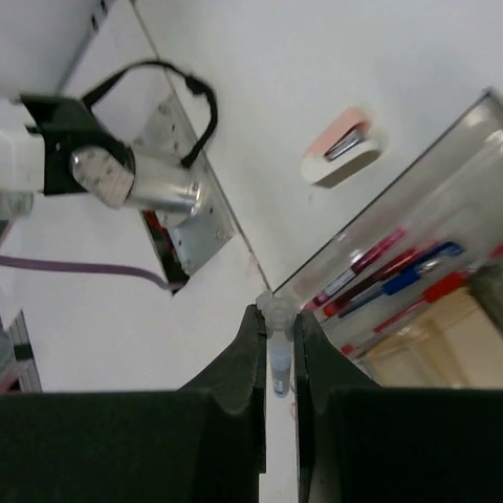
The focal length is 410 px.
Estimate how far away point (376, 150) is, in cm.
32.0
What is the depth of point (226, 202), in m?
0.437
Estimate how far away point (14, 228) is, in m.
0.751
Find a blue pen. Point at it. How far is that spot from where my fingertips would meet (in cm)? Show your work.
Where the fingertips would meet: pixel (282, 316), depth ≈ 14.9 cm
Blue pen: pixel (446, 250), depth ≈ 29.3 cm
Forward = object depth − fingertip depth = 29.3 − 14.9 = 14.4 cm
Right of the fingertips ≈ 11.4 cm
Down from the fingertips ≈ -2.6 cm
Distance = √(forward² + right² + down²) = √(14.4² + 11.4² + (-2.6)²) = 18.5 cm
